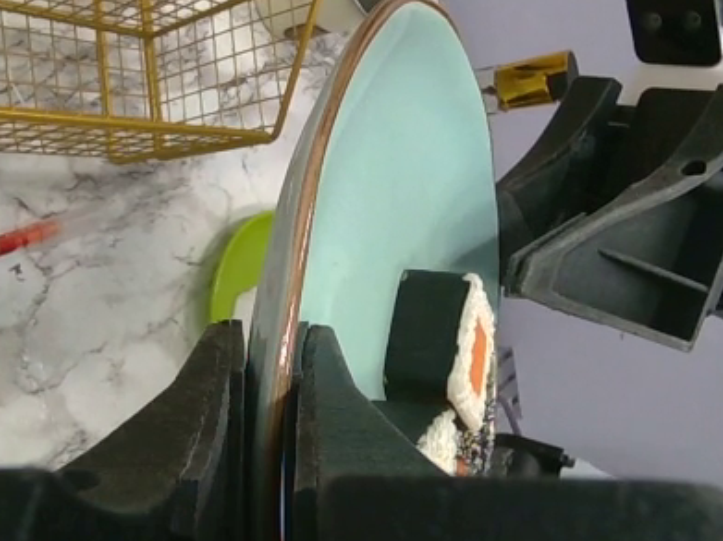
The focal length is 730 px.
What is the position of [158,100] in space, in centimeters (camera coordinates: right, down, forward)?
(-11.1, -9.3, 38.7)

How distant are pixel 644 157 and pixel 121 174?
28.0cm

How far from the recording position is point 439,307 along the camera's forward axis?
21.1 cm

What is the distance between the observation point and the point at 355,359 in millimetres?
194

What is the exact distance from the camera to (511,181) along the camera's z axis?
28.9 cm

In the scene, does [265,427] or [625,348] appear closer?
[265,427]

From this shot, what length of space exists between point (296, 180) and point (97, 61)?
1.088 ft

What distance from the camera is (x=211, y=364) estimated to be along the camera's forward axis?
4.46 inches

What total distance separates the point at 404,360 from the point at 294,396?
106 millimetres

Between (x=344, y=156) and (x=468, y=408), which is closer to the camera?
(x=344, y=156)

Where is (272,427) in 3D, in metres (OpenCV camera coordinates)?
(-0.013, 0.022, 0.103)

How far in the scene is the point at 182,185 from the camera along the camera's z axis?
455 mm

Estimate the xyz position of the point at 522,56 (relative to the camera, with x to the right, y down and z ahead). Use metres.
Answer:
(0.180, -0.241, 0.821)

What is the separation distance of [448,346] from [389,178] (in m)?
0.051

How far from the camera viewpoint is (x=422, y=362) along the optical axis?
20.5 cm

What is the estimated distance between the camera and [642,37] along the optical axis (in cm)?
32.4

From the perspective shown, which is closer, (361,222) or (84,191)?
(361,222)

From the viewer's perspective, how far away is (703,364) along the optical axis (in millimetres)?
799

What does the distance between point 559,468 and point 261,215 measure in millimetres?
310

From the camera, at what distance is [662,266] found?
261mm

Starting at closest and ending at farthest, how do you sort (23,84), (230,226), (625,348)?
(23,84)
(230,226)
(625,348)

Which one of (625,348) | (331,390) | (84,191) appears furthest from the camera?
(625,348)

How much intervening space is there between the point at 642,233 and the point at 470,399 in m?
0.091
